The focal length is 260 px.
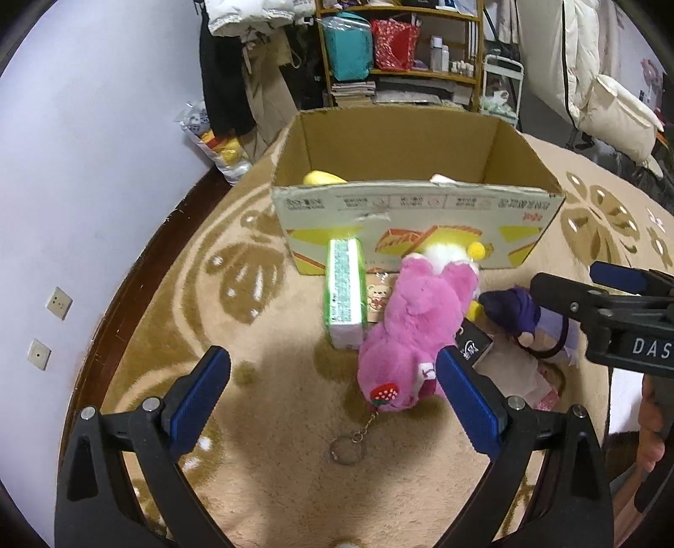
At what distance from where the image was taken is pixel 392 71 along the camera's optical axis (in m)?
0.843

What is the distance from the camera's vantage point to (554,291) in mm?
102

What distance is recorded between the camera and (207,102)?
0.791 meters

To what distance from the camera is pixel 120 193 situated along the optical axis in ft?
2.294

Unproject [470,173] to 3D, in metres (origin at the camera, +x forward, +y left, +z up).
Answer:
(0.295, -0.183, 0.136)

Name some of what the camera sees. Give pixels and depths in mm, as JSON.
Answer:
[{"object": "green pack", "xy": [343, 291], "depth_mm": 180}, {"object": "pink plush", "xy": [413, 329], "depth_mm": 154}]

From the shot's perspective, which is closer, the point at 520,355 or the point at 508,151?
the point at 520,355

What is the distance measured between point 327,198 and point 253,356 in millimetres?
144

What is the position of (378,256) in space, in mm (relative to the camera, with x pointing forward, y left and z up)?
(228, -40, 16)

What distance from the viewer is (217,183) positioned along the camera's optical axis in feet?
3.908

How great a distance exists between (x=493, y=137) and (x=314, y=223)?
0.827ft

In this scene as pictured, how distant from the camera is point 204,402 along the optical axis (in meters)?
0.076

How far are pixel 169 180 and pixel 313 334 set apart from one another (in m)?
1.102

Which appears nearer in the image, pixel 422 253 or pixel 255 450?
pixel 255 450

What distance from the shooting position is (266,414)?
0.179m

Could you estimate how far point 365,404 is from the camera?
17.9cm

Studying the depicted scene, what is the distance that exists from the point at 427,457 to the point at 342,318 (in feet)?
0.411

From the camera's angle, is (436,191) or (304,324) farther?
(304,324)
